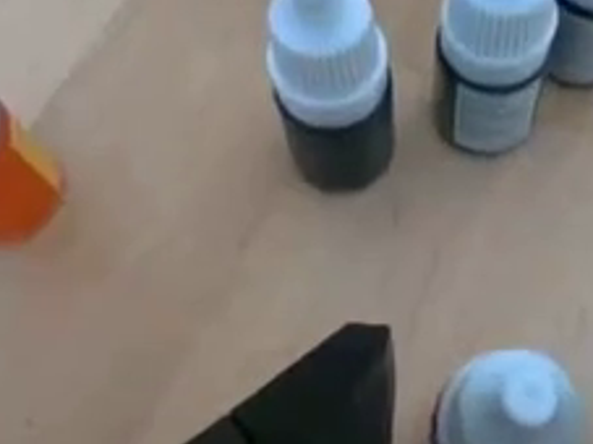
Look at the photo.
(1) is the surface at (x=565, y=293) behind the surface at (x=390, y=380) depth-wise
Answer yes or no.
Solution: yes
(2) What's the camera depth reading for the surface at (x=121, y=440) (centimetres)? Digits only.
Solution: 13.9
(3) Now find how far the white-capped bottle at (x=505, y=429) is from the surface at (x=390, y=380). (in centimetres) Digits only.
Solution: 1.5
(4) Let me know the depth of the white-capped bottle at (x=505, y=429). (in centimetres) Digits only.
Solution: 9.2
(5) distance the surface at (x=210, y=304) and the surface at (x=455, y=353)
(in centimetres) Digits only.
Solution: 4.1
